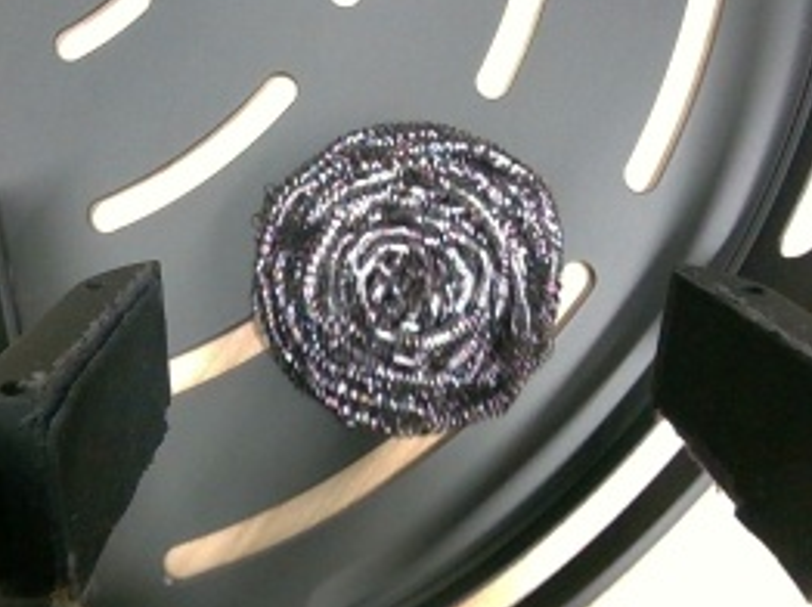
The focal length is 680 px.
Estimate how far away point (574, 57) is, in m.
0.159
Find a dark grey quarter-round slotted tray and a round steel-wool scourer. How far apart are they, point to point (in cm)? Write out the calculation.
Dark grey quarter-round slotted tray: at (85, 122), depth ≈ 15.8 cm
Round steel-wool scourer: at (410, 236), depth ≈ 11.5 cm
Gap across the image ≈ 7.8 cm
Depth gap = 15.8 - 11.5 = 4.3 cm
Distance = √(gap across the image² + depth gap²) = √(7.8² + 4.3²) = 8.9 cm
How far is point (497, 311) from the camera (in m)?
0.115
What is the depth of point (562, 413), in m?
0.155
